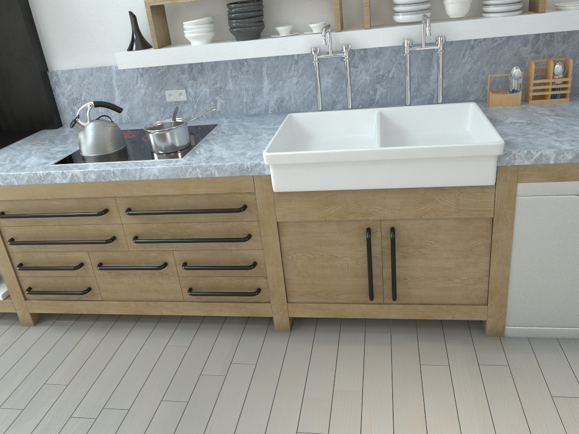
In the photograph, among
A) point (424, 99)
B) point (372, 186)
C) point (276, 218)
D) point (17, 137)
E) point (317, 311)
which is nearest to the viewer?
point (372, 186)

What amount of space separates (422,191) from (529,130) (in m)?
0.59

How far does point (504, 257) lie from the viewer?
2.29 meters

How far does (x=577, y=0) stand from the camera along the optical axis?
2.65 m

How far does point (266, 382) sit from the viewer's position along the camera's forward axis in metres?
2.35

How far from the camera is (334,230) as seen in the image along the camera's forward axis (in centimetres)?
239

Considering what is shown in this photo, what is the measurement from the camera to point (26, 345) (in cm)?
280

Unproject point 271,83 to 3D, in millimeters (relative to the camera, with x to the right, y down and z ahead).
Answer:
(-113, -728, 3075)

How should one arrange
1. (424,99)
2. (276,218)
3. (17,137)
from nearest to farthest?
(276,218) → (424,99) → (17,137)

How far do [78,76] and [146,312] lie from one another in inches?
63.7

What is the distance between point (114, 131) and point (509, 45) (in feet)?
7.26

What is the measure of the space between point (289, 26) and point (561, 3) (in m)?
1.46

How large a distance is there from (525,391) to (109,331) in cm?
214

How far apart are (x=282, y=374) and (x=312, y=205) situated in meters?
0.82

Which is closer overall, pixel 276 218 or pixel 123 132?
pixel 276 218

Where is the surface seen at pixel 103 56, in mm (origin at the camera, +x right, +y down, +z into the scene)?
(-1186, -928, 3200)

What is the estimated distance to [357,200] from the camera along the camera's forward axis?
2.29 m

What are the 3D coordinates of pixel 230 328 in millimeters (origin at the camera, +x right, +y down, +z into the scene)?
(-321, 695, 2750)

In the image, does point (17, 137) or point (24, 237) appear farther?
point (17, 137)

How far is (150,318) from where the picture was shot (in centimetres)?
292

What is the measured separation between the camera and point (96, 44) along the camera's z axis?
3.18m

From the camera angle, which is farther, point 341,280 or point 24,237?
point 24,237

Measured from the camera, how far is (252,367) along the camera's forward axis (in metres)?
2.46
